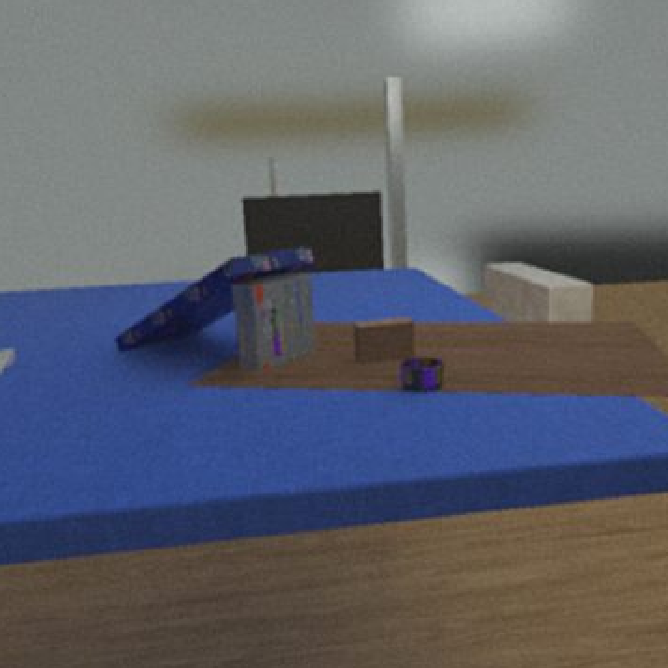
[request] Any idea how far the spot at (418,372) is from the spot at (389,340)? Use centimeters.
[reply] about 12 cm
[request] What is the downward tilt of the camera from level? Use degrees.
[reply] about 13°
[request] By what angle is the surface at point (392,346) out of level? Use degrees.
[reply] about 90°
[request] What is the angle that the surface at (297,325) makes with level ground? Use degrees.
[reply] about 90°
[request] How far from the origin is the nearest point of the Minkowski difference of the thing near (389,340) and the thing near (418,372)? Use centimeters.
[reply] about 8 cm
